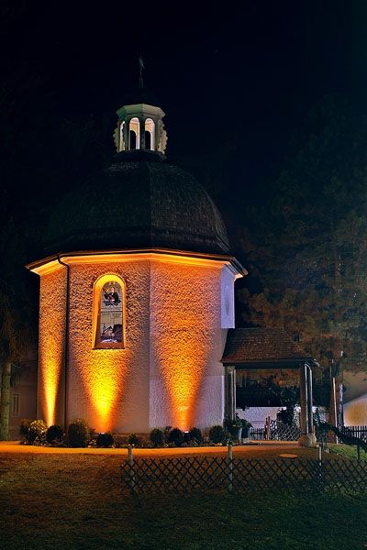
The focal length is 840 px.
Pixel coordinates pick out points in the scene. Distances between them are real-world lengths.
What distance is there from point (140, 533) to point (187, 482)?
313 centimetres

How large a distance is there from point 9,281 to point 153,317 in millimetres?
9501

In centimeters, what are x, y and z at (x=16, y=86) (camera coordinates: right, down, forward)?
(-793, -893, 3988)

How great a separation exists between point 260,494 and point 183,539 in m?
3.19

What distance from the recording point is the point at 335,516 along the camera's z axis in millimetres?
15961

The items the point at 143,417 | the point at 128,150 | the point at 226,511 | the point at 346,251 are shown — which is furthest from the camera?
the point at 346,251

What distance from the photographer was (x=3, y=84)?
37.5 m

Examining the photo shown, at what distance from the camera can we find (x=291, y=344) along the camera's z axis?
26.6 meters

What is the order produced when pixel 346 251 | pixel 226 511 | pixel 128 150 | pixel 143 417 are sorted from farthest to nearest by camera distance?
1. pixel 346 251
2. pixel 128 150
3. pixel 143 417
4. pixel 226 511

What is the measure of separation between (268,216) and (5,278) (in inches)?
539

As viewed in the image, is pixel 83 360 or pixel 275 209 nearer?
pixel 83 360

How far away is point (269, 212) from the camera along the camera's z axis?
40375 millimetres

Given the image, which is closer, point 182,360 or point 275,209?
point 182,360

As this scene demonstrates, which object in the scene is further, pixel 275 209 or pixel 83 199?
pixel 275 209

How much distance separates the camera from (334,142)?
39312 millimetres

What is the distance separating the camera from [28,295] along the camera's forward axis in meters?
33.5

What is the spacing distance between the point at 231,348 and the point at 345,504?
10.6 meters

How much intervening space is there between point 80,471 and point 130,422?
5941mm

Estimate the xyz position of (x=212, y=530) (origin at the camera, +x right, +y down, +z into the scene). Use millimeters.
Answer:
(503, 4452, 14672)

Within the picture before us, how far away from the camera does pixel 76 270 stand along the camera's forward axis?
85.9 feet

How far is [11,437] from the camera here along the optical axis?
3503cm

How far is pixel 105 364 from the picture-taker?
2541cm

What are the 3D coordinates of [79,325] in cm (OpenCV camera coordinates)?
(-320, 157, 2589)
